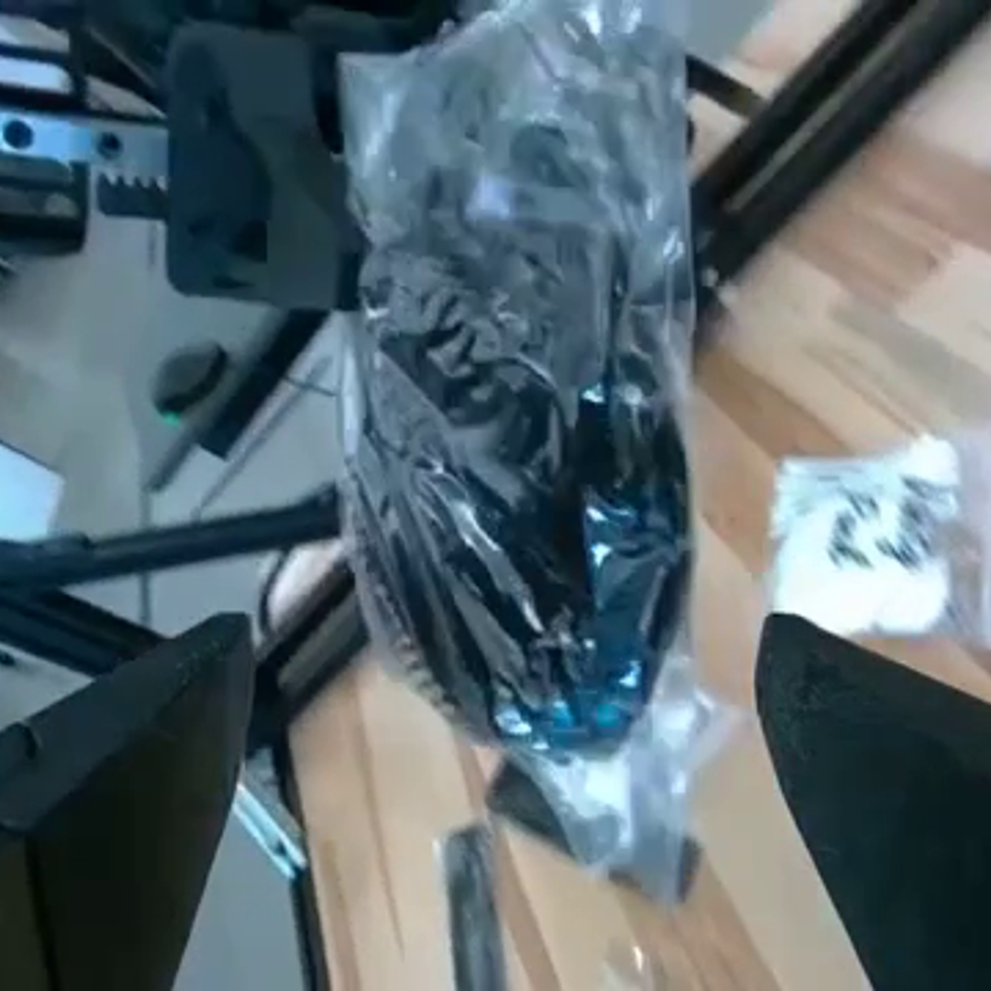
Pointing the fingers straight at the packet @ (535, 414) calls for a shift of 0.6 cm to the right and 2.2 cm up.
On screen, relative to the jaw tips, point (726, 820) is lower.
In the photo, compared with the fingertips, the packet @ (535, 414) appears higher.
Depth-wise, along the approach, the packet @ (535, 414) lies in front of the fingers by 3.0 cm.
